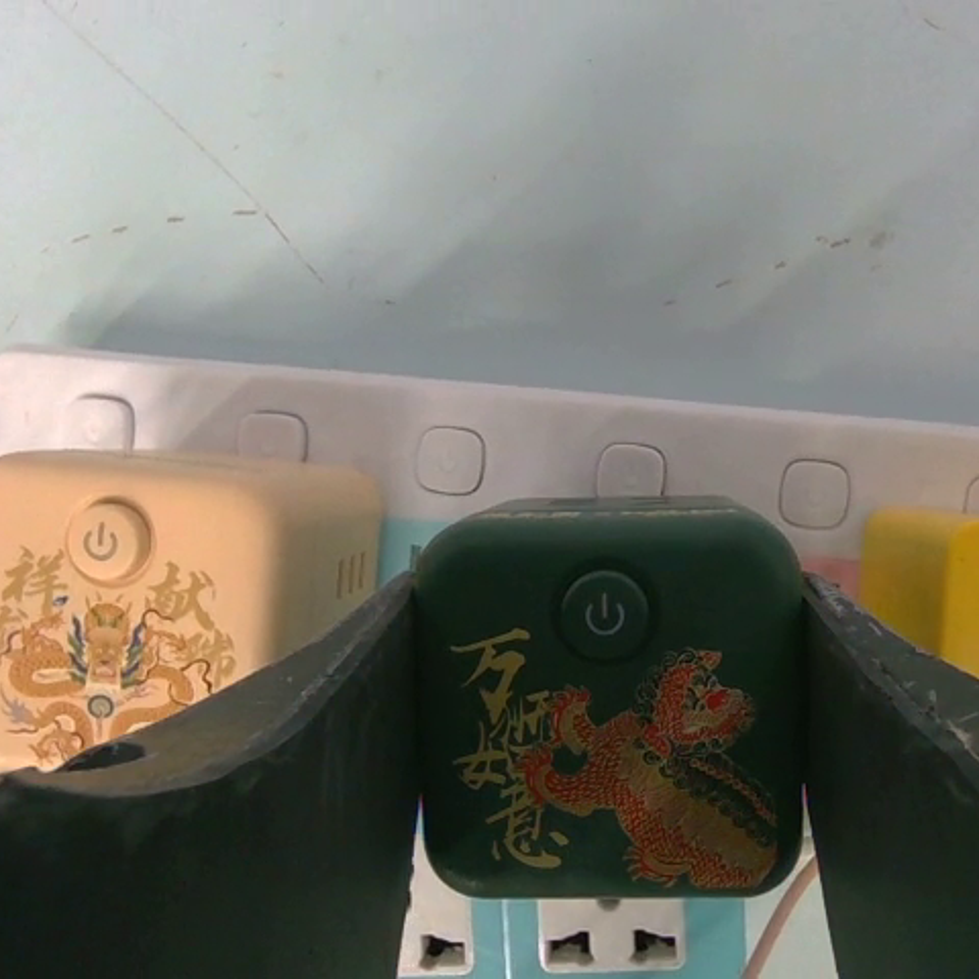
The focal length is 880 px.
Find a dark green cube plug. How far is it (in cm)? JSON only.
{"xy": [610, 674], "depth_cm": 12.3}
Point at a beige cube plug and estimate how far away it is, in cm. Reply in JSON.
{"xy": [166, 565], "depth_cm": 14.4}
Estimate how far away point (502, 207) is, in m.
0.229
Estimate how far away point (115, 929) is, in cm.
5.7
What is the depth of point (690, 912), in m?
0.201
